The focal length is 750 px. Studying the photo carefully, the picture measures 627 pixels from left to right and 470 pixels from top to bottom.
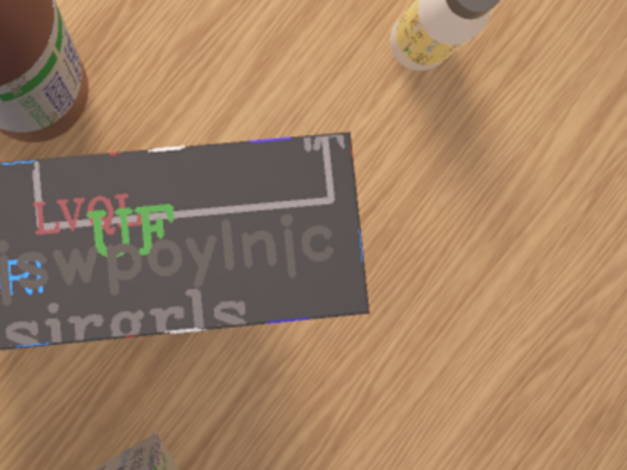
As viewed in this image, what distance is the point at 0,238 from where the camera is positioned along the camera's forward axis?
0.654 ft

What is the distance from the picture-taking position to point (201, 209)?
210 mm

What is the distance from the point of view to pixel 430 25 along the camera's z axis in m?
0.47

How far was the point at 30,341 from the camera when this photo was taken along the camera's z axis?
200 mm

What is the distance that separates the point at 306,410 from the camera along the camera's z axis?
1.705 ft

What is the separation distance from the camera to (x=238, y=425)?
0.51 m

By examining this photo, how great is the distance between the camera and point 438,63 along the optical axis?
538mm

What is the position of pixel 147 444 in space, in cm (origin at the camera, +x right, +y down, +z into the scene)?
(-10.7, 13.5, 47.6)

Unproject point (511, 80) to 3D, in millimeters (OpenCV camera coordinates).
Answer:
(138, -110, 558)

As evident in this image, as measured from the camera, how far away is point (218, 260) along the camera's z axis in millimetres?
210

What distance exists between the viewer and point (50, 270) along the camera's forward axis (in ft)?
0.66

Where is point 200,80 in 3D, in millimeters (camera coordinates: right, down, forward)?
(-79, -108, 517)
